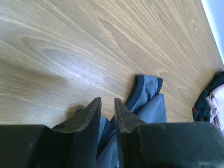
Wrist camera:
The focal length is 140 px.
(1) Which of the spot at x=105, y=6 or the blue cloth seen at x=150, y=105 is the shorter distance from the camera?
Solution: spot at x=105, y=6
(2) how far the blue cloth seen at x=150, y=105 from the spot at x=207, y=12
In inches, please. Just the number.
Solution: 13.7
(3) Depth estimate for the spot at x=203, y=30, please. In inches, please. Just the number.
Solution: 16.1
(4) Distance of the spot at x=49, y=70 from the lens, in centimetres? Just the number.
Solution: 17.1
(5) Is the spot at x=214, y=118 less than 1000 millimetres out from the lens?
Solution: yes
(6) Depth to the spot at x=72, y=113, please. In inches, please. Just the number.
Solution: 8.0
